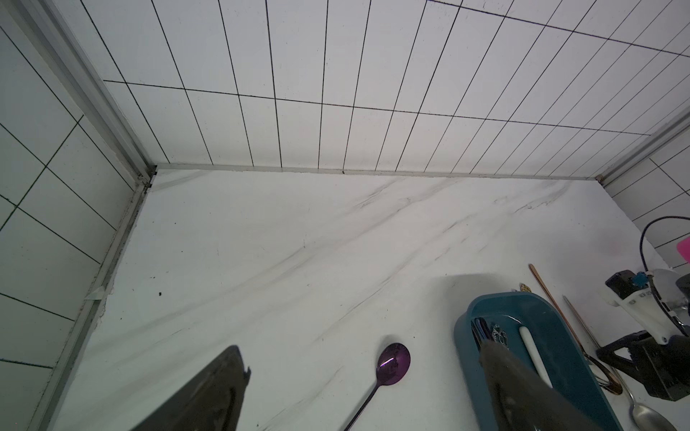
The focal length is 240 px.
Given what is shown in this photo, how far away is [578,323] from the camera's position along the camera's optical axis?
43.8 cm

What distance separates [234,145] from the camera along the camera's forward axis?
459 millimetres

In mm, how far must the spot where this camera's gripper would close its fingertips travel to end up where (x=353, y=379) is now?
276

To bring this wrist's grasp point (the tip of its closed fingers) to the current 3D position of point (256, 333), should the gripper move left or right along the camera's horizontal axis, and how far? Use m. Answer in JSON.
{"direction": "left", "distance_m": 0.136}

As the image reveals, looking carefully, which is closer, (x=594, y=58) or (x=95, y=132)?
(x=95, y=132)

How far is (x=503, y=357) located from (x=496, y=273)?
0.444 meters

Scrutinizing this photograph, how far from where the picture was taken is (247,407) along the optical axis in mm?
287

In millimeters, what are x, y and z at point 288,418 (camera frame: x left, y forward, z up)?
(82, 289, -227)

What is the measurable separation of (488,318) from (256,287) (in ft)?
1.211

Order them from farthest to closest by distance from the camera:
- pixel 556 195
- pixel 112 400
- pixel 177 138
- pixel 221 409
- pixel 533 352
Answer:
pixel 556 195, pixel 177 138, pixel 533 352, pixel 112 400, pixel 221 409

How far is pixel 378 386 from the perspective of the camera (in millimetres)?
322

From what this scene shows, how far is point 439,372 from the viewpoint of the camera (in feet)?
1.147

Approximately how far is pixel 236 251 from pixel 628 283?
0.579 m

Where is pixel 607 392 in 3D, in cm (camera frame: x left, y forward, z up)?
(-39.9, 38.1, -26.2)

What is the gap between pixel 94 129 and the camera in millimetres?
366

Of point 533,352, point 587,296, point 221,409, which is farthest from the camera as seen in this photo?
point 587,296

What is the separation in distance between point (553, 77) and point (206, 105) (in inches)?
24.80

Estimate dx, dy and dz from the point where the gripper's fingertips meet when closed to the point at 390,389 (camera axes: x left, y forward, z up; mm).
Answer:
(-47, 231, -169)

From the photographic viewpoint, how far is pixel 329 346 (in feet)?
1.111

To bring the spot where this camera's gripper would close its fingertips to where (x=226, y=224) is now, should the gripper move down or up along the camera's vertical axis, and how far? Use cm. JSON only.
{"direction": "up", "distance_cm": 3.7}

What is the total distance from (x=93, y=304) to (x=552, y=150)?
0.943 metres

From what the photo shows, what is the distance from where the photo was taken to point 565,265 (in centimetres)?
50.7

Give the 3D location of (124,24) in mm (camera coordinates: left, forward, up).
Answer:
(298, 310, 231)

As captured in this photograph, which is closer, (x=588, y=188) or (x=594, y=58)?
(x=594, y=58)

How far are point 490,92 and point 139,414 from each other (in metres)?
0.683

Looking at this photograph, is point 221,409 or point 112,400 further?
point 112,400

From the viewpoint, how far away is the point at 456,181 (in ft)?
1.909
